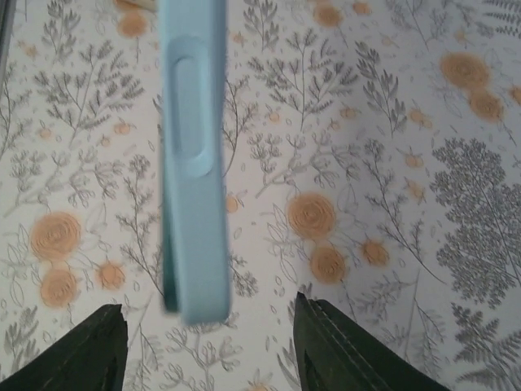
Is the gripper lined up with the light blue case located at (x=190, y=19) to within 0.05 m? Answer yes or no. no
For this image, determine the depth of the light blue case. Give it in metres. 0.067 m
